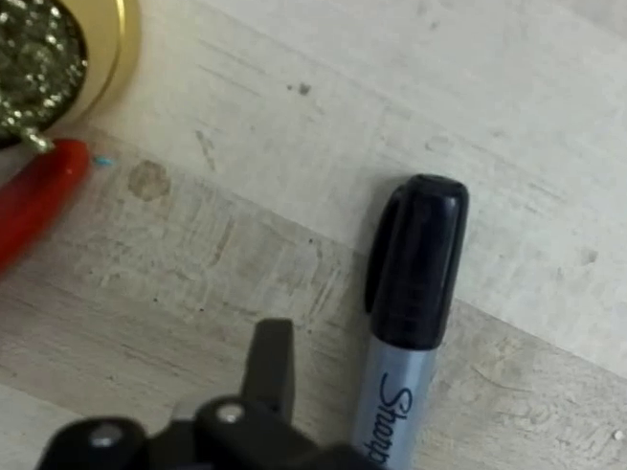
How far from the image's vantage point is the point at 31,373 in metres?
0.235

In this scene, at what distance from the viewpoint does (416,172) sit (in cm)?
21.3

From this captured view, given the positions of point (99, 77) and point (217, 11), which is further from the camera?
point (217, 11)

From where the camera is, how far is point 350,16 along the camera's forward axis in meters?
0.201

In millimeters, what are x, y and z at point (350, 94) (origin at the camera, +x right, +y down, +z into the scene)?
(11, -41, 207)

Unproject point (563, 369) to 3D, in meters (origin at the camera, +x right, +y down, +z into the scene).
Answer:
(0.085, 0.046, 0.231)

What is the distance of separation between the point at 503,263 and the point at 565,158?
0.037m

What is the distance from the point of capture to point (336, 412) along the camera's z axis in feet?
0.778

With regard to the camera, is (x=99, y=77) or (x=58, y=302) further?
(x=58, y=302)

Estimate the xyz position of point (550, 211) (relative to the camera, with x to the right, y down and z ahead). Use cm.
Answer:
(7.4, -0.7, 21.6)

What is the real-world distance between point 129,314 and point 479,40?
0.447 ft

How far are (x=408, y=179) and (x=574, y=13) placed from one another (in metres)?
0.066

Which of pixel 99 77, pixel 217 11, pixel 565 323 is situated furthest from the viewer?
pixel 565 323

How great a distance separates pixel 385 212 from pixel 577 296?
0.071 meters

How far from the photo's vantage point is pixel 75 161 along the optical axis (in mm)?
203

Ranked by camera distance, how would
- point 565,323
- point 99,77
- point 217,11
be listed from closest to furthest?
point 99,77, point 217,11, point 565,323

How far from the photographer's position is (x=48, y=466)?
10.1 cm

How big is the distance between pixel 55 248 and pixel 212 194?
0.052m

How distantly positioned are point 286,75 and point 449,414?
4.90 inches

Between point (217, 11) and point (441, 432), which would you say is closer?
point (217, 11)

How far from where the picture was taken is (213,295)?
22.6 centimetres

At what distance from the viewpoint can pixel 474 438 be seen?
23.9 centimetres

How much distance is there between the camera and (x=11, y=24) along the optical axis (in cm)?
15.1
